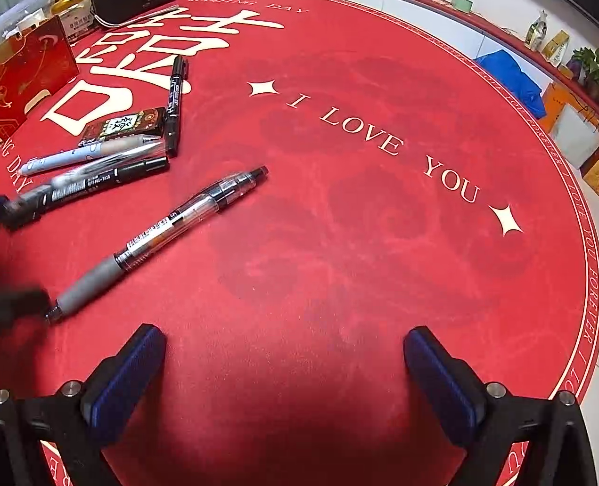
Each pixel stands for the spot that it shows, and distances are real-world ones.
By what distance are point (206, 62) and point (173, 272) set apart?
0.203 meters

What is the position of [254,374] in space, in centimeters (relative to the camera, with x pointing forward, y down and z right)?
(10.6, 5.2, -1.7)

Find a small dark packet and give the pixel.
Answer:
[123, 126]

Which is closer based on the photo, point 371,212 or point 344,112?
point 371,212

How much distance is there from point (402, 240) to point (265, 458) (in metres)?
0.116

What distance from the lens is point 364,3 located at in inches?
45.32

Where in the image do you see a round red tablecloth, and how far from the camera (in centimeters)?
(375, 204), 14.9 centimeters

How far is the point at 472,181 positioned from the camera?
0.540ft

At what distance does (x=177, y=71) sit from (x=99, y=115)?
0.249 feet

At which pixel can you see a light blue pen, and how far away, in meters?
(88, 154), 0.151 meters

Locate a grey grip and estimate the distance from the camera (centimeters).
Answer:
[90,285], 10.8 centimeters

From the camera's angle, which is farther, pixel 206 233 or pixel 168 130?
pixel 168 130

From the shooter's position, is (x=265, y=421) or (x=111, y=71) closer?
(x=265, y=421)

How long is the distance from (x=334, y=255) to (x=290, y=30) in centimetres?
27.9

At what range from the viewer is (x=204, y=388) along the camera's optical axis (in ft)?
0.331

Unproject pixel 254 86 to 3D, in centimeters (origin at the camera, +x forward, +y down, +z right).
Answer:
(19.7, -11.9, -3.3)

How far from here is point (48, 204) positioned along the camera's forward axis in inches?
5.16

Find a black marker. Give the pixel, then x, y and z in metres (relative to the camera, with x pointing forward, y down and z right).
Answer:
(102, 183), at (0.140, -0.035, -0.116)

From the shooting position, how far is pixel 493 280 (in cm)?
13.1

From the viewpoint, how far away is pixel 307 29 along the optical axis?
26.6cm

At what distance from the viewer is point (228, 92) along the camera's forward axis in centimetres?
19.3

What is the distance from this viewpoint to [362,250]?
0.135 m
